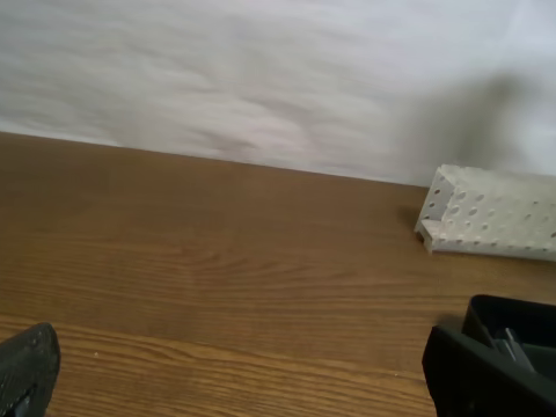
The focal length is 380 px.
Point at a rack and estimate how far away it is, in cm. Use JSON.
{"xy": [507, 211], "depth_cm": 43.3}
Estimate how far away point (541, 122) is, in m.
0.56
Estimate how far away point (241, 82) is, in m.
0.58
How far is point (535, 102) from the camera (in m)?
0.55
